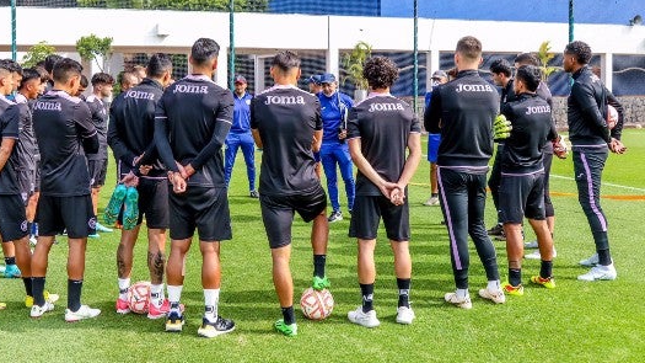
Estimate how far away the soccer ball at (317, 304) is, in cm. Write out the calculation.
Edge pixels: (299, 304), (334, 304)
Real span ≈ 27.0 cm
Span in the image = 334 − 299 = 35 px
Focal length ≈ 710 px
Depth = focal length × real span / span in the image = 710 × 27.0 / 35 = 547.7 cm
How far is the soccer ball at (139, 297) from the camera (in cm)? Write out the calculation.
Edge pixels: (141, 281), (137, 314)
Real span ≈ 26.5 cm
Span in the image = √((141 − 137)² + (314 − 281)²) = 33 px
Depth = focal length × real span / span in the image = 710 × 26.5 / 33 = 570.2 cm
